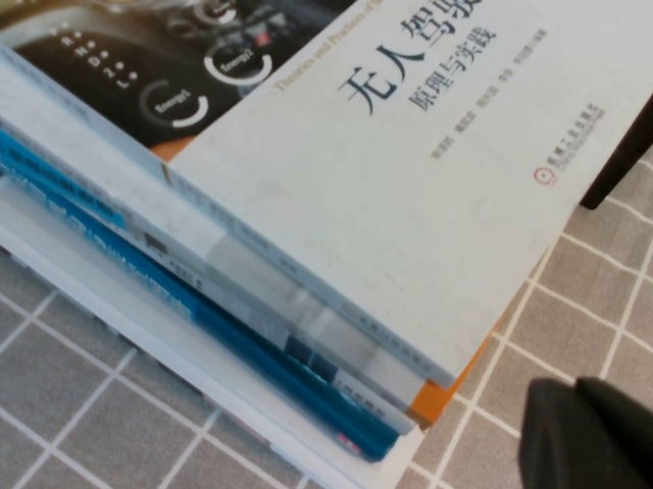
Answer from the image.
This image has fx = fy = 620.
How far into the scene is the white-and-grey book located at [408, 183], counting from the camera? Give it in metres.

Around 0.194 metres.

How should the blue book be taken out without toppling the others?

Lift off the books above it first.

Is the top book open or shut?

Shut.

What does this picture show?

A stack of books, the top one with a Chinese title and a car dashboard on its cover, sits on a grey surface with a grid of white lines.

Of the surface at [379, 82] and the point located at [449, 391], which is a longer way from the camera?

The more distant is the surface at [379, 82].

